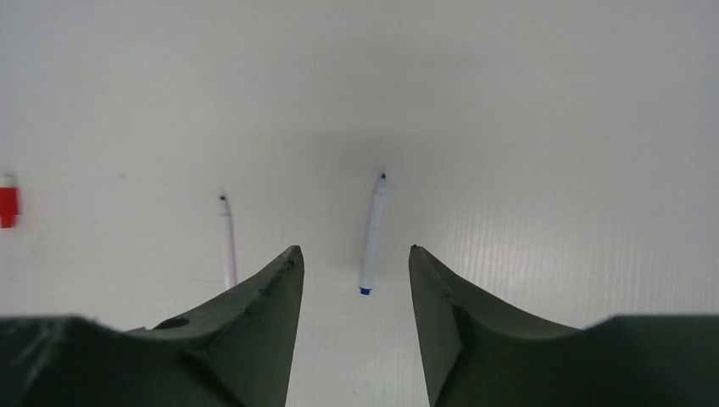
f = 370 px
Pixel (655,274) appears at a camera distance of 9.5 in.
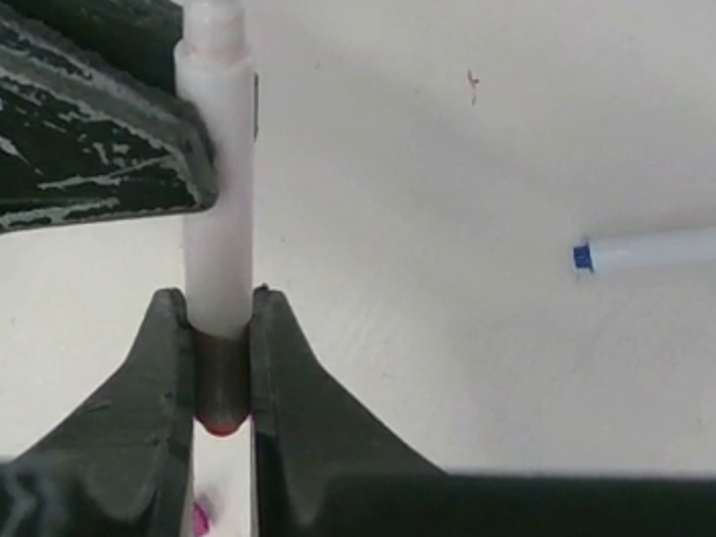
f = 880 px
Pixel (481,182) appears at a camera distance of 11.8 in.
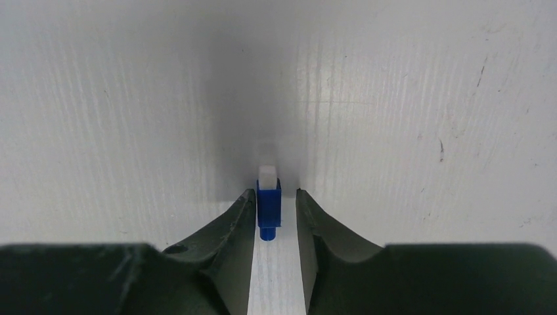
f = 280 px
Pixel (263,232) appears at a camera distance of 6.1 in.
